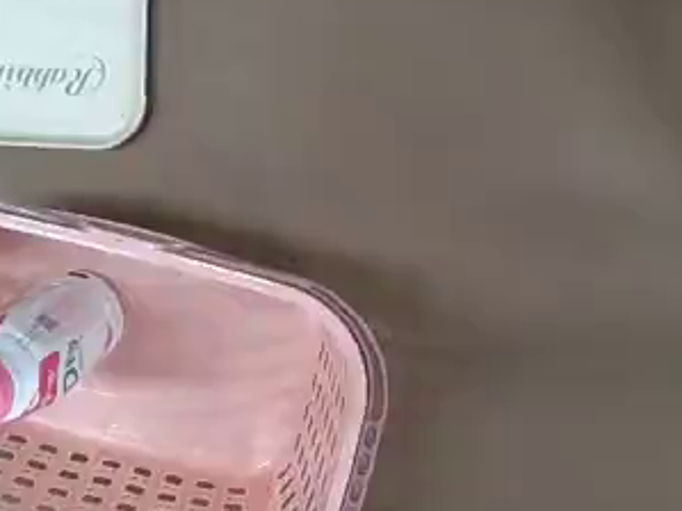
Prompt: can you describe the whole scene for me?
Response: a pink plastic basket with slotted sides sits at the lower left, with a white and pink bottle lying inside it. part of a pale, rounded-corner object with cursive writing shows at the top left. the rest is a plain brownish-grey surface.

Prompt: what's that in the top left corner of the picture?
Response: it's part of a flat, pale white-green object with a rounded corner and some cursive lettering on it.

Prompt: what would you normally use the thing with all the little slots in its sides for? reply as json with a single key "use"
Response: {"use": "holding and organizing small items"}

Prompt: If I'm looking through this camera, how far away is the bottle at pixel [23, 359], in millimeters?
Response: approx. 439 mm

